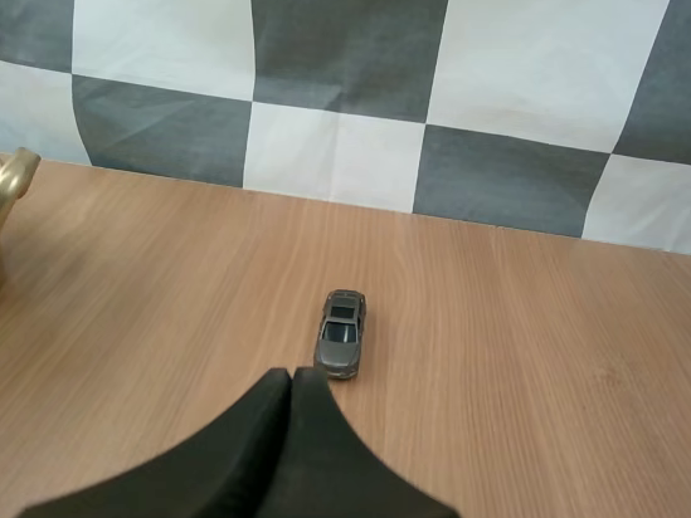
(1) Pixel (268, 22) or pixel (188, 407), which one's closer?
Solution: pixel (188, 407)
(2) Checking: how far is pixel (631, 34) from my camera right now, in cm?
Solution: 35.9
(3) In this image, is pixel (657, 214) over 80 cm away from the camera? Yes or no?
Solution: No.
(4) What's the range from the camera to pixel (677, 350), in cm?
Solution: 33.2
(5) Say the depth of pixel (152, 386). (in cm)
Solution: 26.4
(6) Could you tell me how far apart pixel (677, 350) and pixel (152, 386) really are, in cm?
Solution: 34.1
